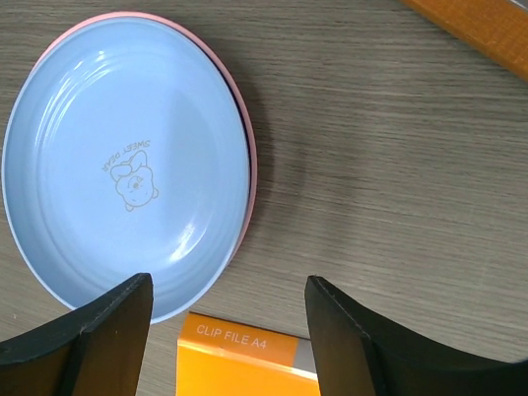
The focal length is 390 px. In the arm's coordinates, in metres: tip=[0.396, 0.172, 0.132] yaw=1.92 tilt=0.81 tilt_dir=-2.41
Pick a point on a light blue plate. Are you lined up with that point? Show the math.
Light blue plate: pixel (126, 169)
Going straight down, the gripper lands at: (292, 241)
Offset right in the picture ~ -0.117 m
Offset up in the picture ~ 0.047 m
Picture right, in the arm's axes = (cos(yaw), sin(yaw)) = (cos(1.92), sin(1.92)) = (-0.342, 0.940)
Picture up, in the arm's axes = (-sin(yaw), cos(yaw)) = (-0.940, -0.342)
Move = offset right * picture right + offset up * picture up = -0.117 * (-0.342, 0.940) + 0.047 * (-0.940, -0.342) = (-0.004, -0.126) m
Target = tip + move = (0.396, 0.172) + (-0.004, -0.126) = (0.392, 0.046) m
Length of the move = sqrt((-0.004)**2 + (-0.126)**2) = 0.126 m
Lined up (within 0.02 m)? 0.126 >= 0.02, so no
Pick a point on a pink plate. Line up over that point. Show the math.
Pink plate: pixel (165, 22)
Going straight down, the gripper lands at: (292, 241)
Offset right in the picture ~ -0.072 m
Offset up in the picture ~ 0.133 m
Picture right, in the arm's axes = (cos(yaw), sin(yaw)) = (cos(1.92), sin(1.92)) = (-0.342, 0.940)
Picture up, in the arm's axes = (-sin(yaw), cos(yaw)) = (-0.940, -0.342)
Move = offset right * picture right + offset up * picture up = -0.072 * (-0.342, 0.940) + 0.133 * (-0.940, -0.342) = (-0.100, -0.113) m
Target = tip + move = (0.396, 0.172) + (-0.100, -0.113) = (0.296, 0.059) m
Length of the move = sqrt((-0.100)**2 + (-0.113)**2) = 0.151 m
Lined up before the move (within 0.02 m)? 0.151 >= 0.02, so no
